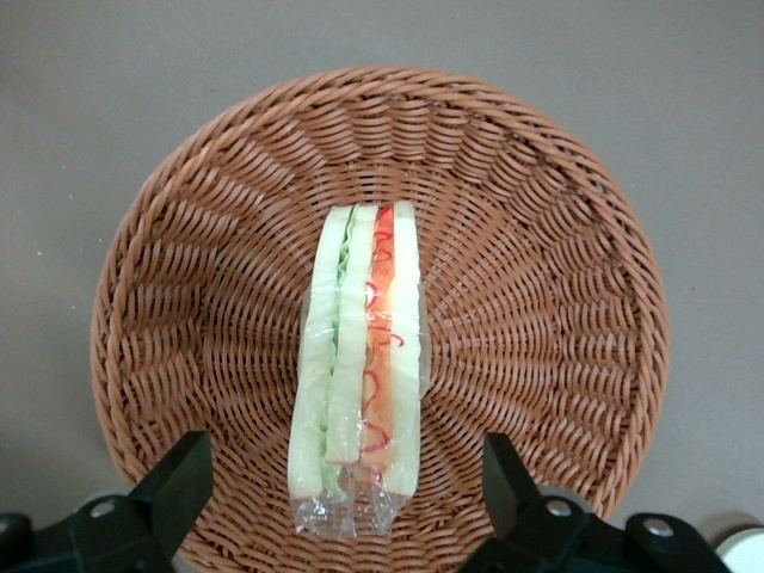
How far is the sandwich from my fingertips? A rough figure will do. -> Distance from the claw tips to the sandwich is estimated at 3 centimeters.
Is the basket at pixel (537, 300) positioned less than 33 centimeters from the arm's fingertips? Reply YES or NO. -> YES.
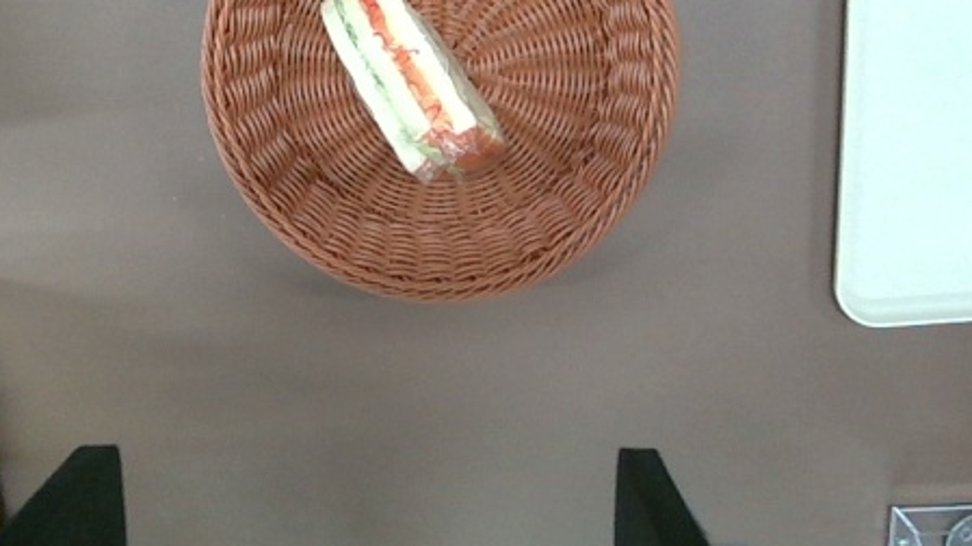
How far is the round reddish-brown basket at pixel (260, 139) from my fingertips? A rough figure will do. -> Distance from the claw tips to the round reddish-brown basket is estimated at 41 centimeters.
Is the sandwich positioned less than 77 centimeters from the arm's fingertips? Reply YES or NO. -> YES.
